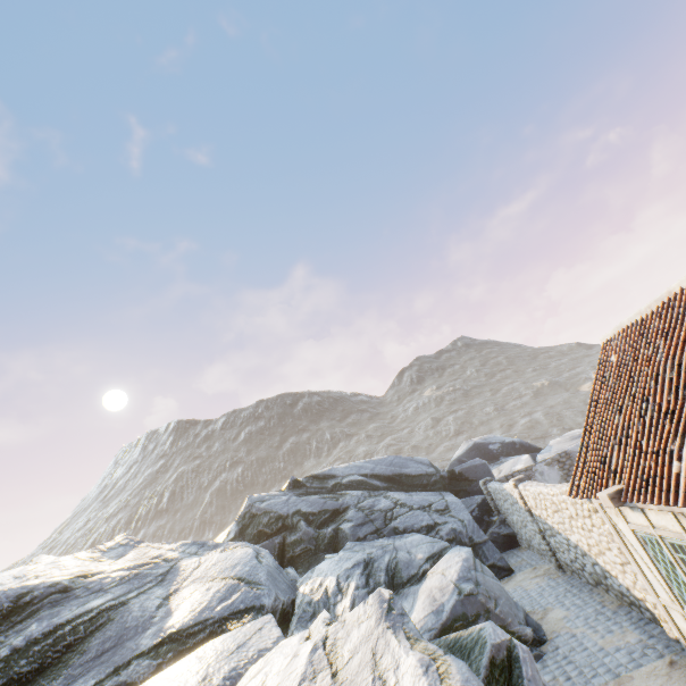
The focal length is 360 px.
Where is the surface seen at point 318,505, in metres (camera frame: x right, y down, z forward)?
(-1.22, 8.30, 18.31)

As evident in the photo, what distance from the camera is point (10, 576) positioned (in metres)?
11.7

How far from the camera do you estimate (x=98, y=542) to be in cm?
7940

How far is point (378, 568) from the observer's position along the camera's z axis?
1144 cm

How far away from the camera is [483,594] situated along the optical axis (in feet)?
29.4

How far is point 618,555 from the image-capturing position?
8.24m

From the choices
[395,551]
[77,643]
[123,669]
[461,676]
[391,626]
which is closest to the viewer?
[461,676]

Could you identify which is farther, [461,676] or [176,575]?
[176,575]

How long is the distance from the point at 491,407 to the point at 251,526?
65044 millimetres

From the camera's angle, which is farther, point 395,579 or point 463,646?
point 395,579

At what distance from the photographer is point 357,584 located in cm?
1057

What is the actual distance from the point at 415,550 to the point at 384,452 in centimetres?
5930

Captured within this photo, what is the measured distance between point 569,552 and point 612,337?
7075 millimetres

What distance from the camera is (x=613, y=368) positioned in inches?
336

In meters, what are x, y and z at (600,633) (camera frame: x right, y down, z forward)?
(6.04, 6.83, 8.42)

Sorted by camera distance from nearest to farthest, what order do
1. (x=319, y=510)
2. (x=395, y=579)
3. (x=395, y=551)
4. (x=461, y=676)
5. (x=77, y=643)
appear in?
1. (x=461, y=676)
2. (x=77, y=643)
3. (x=395, y=579)
4. (x=395, y=551)
5. (x=319, y=510)

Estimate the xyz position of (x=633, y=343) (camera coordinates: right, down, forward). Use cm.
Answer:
(649, 4, 808)

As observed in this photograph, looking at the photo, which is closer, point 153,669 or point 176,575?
point 153,669

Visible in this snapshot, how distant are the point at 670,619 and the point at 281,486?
262 feet

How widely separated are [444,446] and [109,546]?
184 feet

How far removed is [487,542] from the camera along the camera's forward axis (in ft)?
49.6

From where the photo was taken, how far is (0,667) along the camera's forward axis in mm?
7615

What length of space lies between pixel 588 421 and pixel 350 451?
74125mm
